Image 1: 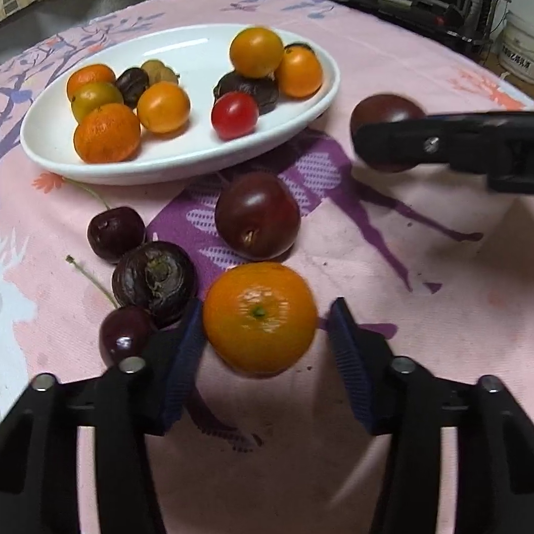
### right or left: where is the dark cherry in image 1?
left

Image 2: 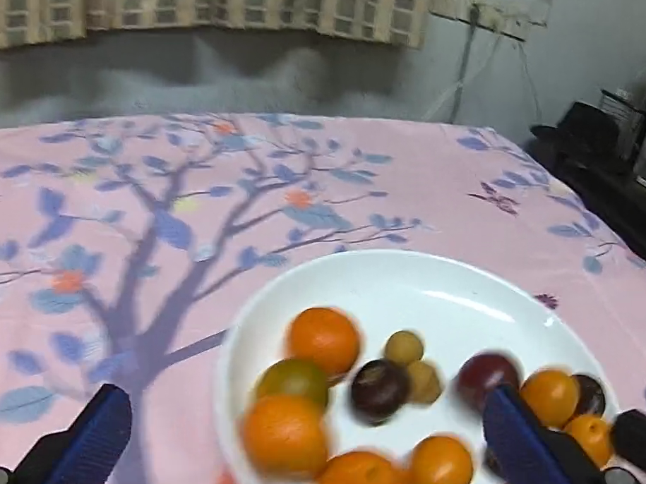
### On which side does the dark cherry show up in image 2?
right

